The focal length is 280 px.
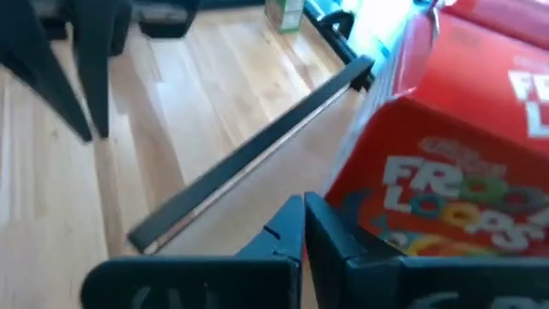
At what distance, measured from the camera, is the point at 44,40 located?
140mm

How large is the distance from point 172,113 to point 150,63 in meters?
0.108

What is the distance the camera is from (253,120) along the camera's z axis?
1.307 feet

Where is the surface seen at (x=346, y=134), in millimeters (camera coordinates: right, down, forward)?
(52, -15, 211)

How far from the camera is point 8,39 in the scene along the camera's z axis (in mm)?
132

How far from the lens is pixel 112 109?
0.368 meters

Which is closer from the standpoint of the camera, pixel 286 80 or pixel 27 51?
pixel 27 51

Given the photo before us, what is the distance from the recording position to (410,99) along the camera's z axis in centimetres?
6.2

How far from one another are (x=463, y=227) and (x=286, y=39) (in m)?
0.503

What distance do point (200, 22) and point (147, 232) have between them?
483 mm

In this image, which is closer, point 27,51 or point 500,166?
point 500,166

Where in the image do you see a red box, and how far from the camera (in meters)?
[446,179], 0.071 meters

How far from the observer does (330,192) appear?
90mm

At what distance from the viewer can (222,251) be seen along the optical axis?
15.0 cm

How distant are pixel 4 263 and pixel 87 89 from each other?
0.734 ft

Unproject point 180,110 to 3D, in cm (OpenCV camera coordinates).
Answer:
(-13.6, -6.2, 38.6)

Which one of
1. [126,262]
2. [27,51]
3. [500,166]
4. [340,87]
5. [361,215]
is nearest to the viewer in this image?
[126,262]

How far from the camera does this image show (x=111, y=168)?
12.64 inches
